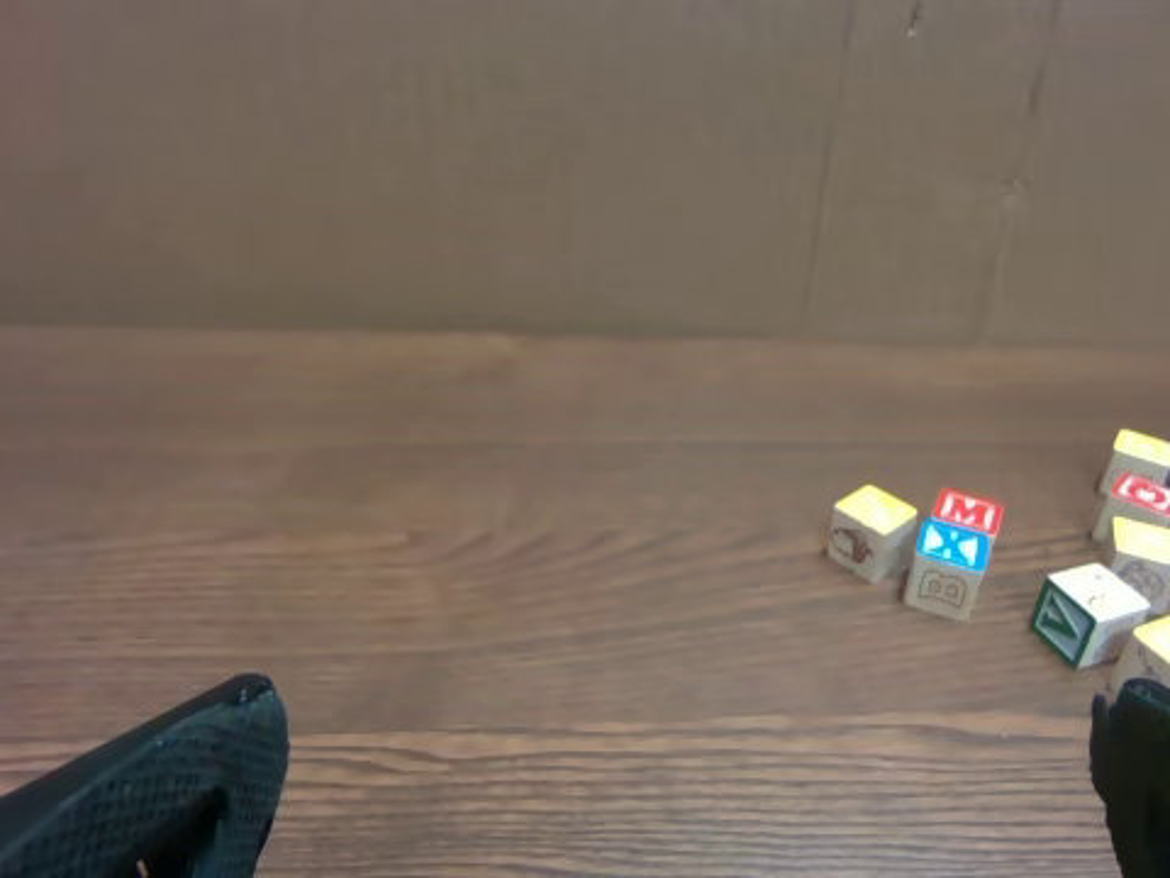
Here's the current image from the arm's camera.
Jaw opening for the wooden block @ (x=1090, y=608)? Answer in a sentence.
The real width of the wooden block @ (x=1090, y=608) is roughly 0.039m.

